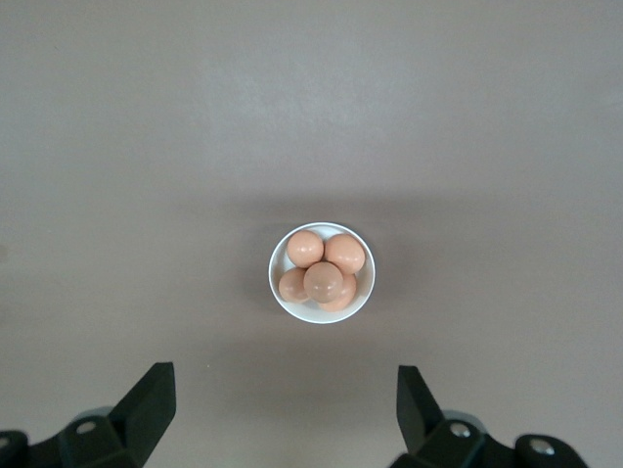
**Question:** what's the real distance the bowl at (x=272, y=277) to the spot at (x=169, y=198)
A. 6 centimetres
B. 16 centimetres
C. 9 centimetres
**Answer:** B.

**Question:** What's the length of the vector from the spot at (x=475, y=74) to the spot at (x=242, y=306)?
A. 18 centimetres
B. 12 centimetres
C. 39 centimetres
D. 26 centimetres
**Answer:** C.

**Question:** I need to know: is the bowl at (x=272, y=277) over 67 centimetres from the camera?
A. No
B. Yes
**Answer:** A.

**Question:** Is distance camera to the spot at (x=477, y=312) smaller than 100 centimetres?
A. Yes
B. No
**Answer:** A.

